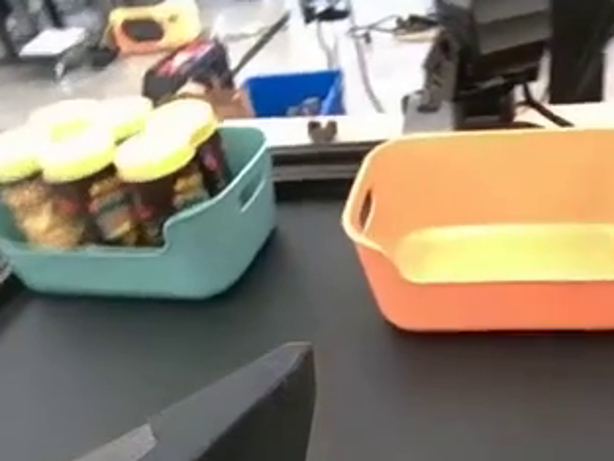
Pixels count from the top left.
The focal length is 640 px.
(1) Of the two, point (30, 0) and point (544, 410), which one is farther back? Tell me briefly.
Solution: Of the pair point (30, 0) and point (544, 410), the one farther out is point (30, 0).
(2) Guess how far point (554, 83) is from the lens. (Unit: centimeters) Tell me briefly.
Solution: From the viewpoint of this photo, point (554, 83) is 82.0 cm away.
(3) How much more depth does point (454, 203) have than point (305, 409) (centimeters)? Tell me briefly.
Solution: The front-to-back separation from point (305, 409) back to point (454, 203) is 37.8 cm.
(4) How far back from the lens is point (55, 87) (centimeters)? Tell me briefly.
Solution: The depth of point (55, 87) is 396.3 cm.
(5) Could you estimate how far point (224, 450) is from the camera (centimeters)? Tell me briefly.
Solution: The camera is separated from point (224, 450) by 7.4 cm.
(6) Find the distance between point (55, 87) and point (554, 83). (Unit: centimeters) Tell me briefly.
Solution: Point (55, 87) and point (554, 83) sit about 362.6 cm from each other.
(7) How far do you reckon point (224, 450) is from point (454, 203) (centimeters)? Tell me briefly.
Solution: A string stretched from point (224, 450) to point (454, 203) would measure 42.2 cm.
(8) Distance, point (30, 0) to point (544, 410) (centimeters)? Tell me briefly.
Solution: The 3D distance between point (30, 0) and point (544, 410) comes to 445.6 cm.
